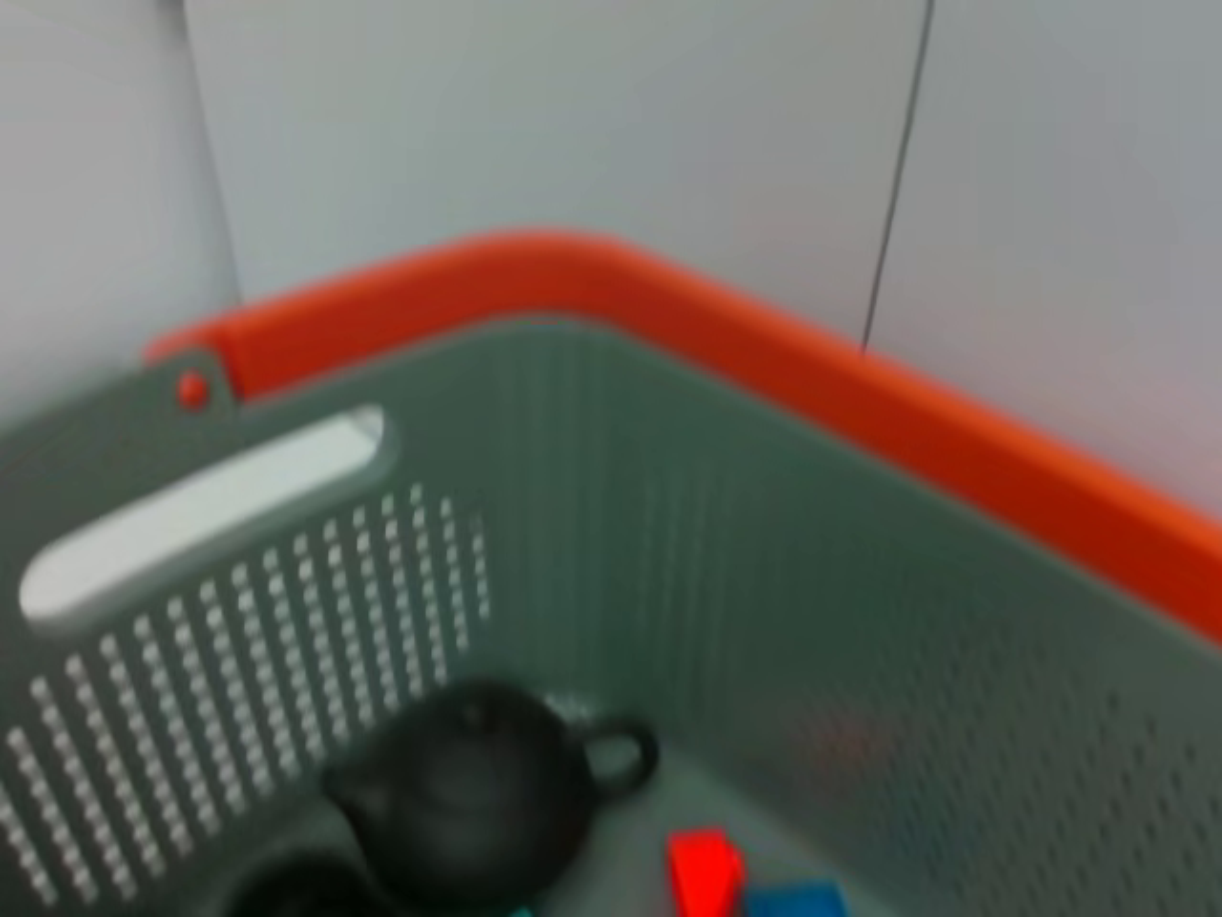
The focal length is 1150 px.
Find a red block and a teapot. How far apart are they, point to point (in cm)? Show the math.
Red block: at (703, 868), depth ≈ 38.6 cm
Teapot: at (468, 803), depth ≈ 36.7 cm
Difference across the image ≈ 8.0 cm
Depth difference = 38.6 - 36.7 = 1.9 cm
Distance = √(difference across the image² + depth difference²) = √(8.0² + 1.9²) = 8.2 cm
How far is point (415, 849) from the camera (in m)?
0.365
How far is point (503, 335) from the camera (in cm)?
36.3
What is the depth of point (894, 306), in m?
0.337
